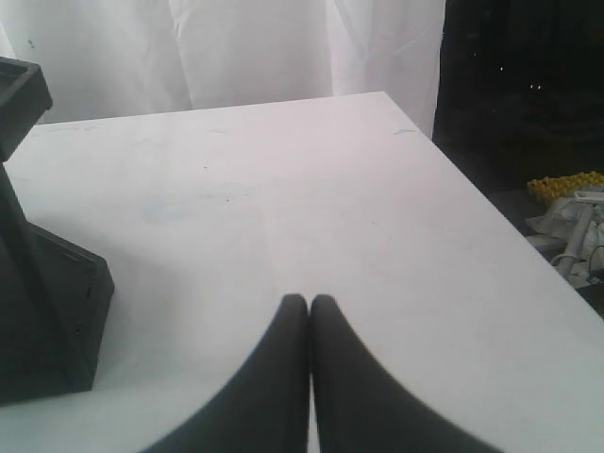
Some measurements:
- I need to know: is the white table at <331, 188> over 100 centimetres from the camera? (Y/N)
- N
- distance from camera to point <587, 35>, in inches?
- about 59.8 inches
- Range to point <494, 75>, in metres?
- about 1.618 metres
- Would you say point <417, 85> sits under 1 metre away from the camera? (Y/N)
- Y
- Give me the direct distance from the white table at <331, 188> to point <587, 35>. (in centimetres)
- about 146.5 centimetres
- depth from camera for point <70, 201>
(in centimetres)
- about 49.5 centimetres
